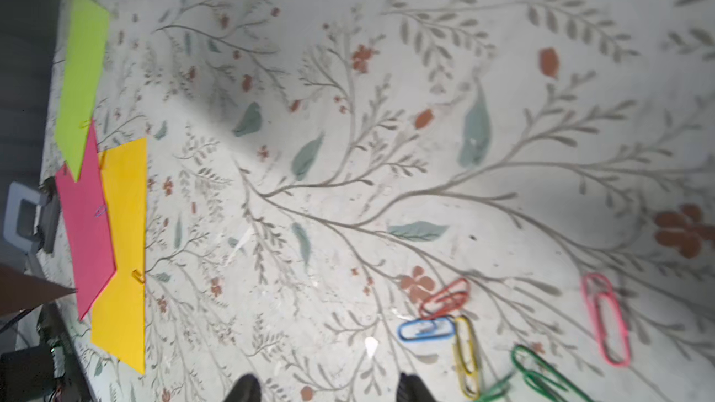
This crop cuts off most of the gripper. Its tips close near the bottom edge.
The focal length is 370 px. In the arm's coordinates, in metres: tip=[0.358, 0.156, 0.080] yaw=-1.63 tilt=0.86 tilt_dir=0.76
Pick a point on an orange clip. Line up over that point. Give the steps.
Orange clip: pixel (136, 275)
Where the gripper would land: (451, 331)
Error right in the image ≈ -0.311 m
Error up in the image ≈ -0.010 m (as if seen from straight overhead; perspective puts the point's pixel above the landing spot)
Image right, in the arm's axes = (cos(yaw), sin(yaw)) = (cos(-1.63), sin(-1.63)) = (-0.059, -0.998)
Image up, in the arm's axes = (-sin(yaw), cos(yaw)) = (0.998, -0.059)
Move = error right × image right + error up × image up = -0.311 × (-0.059, -0.998) + (-0.010) × (0.998, -0.059) = (0.008, 0.311) m
Goal = tip + move = (0.358, 0.156) + (0.008, 0.311) = (0.366, 0.467) m
Length of the move = √(0.008² + 0.311²) = 0.311 m
Lined up already (within 0.02 m)? 0.311 ≥ 0.02, so no
